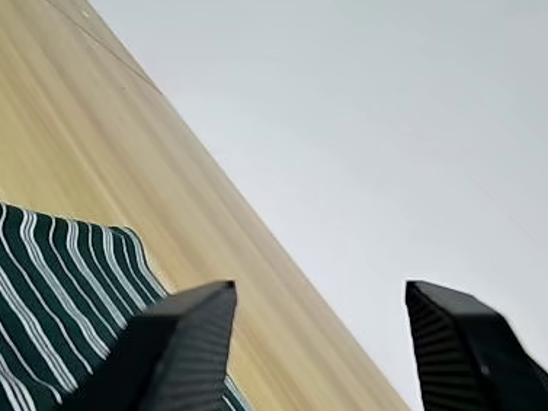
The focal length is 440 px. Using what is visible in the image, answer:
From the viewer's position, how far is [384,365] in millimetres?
603

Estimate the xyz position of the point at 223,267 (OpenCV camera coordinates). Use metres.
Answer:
(-0.055, 0.069, 0.477)

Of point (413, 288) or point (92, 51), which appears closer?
point (413, 288)

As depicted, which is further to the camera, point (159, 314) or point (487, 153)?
point (487, 153)

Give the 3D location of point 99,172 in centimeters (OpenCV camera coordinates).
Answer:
(-15.7, -2.9, 40.8)

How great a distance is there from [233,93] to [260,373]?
443mm

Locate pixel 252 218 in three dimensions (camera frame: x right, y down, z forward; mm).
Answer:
(-33, 21, 668)

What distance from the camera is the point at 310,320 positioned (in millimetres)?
569

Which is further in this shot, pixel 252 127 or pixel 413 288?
pixel 252 127

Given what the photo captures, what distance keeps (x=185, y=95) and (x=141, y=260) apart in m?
0.42

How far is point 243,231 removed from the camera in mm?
610

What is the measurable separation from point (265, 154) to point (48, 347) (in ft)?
1.63

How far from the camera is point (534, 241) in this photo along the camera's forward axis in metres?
0.56

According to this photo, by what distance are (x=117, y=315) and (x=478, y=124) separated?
51.1cm

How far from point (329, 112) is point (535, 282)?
0.36 metres

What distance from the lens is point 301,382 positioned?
0.44m

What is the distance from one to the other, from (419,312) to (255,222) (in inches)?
22.83

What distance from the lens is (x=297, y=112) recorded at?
2.173 feet

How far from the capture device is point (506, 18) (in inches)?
22.93

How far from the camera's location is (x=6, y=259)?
0.24 m

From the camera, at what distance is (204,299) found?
0.08 metres
